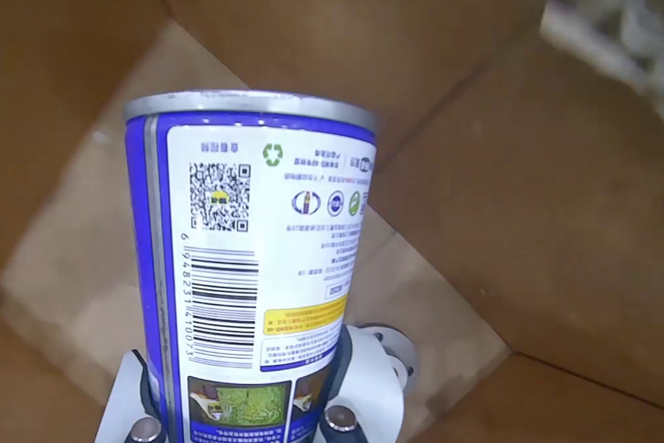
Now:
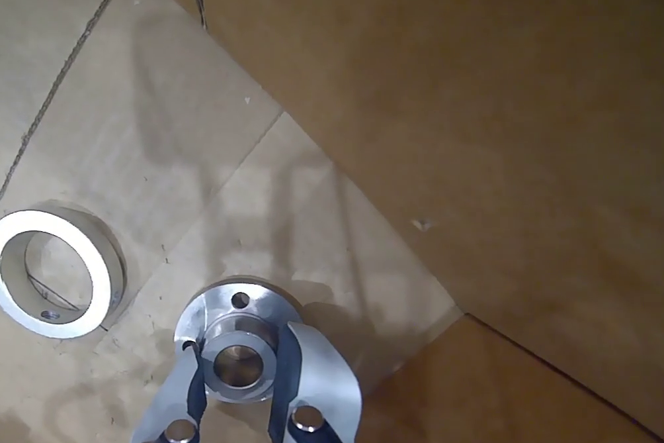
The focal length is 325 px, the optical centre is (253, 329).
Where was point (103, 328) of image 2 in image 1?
hidden
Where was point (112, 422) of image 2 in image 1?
hidden
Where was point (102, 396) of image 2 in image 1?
hidden
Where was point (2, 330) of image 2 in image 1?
hidden
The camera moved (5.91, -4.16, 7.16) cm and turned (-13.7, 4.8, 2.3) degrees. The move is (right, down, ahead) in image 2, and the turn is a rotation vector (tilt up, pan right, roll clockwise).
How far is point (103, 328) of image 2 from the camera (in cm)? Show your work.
Match in image 1: hidden, so can't triangulate
Depth by eye ≈ 15.1 cm
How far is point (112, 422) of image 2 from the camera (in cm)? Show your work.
Match in image 1: hidden, so can't triangulate
Depth by eye ≈ 17.5 cm
